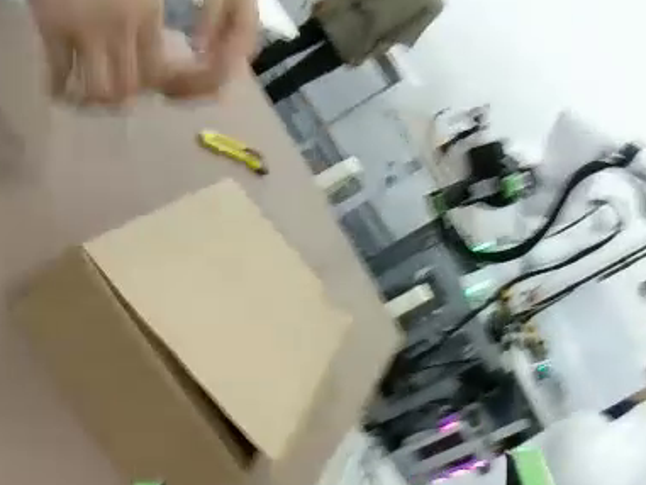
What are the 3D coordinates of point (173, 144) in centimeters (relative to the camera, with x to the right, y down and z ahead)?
(-17.1, -11.4, 69.1)

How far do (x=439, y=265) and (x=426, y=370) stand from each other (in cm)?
63.7

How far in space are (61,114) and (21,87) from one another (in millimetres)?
49

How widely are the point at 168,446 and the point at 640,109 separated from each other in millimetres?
4261

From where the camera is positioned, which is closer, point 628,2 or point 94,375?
point 94,375

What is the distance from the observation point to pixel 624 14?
3.697m

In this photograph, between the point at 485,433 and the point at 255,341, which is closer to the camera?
the point at 255,341

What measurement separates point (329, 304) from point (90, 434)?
284mm

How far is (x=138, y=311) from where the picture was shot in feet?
1.173

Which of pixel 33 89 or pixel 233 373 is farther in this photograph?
pixel 33 89

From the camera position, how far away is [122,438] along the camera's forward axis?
0.378 metres

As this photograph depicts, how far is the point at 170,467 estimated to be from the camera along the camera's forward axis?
37.7 cm

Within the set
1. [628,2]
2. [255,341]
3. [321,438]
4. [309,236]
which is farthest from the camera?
[628,2]

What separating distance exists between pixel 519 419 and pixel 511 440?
102 mm

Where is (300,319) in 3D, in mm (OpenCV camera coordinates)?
(-19, 67, 533)

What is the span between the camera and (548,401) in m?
2.651

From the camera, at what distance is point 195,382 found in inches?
14.74

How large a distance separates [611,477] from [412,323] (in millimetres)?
1915

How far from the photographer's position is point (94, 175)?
53.1cm

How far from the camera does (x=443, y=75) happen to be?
4.161 meters

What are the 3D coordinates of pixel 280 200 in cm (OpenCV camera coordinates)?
(-6.1, -6.0, 88.0)

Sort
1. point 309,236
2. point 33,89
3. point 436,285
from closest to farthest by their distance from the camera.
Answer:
1. point 33,89
2. point 309,236
3. point 436,285

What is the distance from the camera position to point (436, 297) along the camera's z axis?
2599mm
